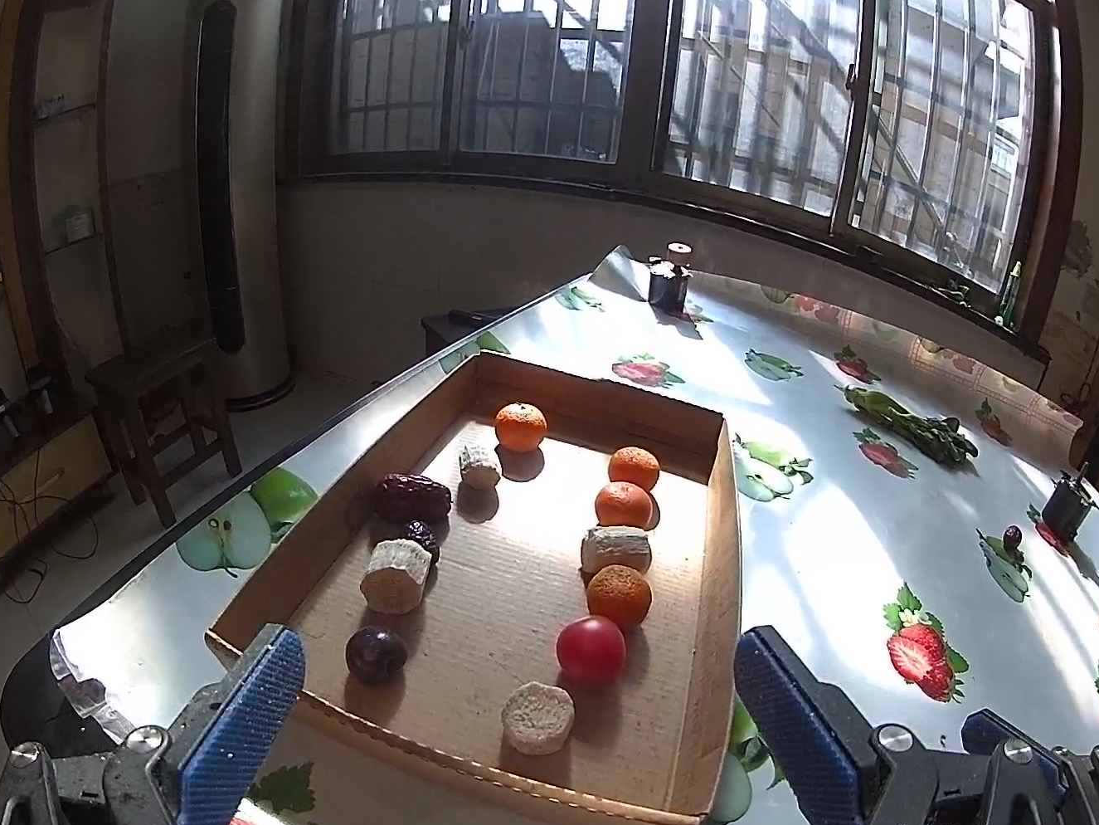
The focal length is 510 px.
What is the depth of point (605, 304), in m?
0.663
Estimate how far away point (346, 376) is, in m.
1.984
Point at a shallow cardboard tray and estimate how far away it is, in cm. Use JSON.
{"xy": [722, 584], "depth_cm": 24.2}
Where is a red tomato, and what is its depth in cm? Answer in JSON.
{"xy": [590, 651], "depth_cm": 20.1}
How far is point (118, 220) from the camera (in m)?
1.146
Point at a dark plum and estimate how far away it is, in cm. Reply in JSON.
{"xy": [377, 653], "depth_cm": 19.8}
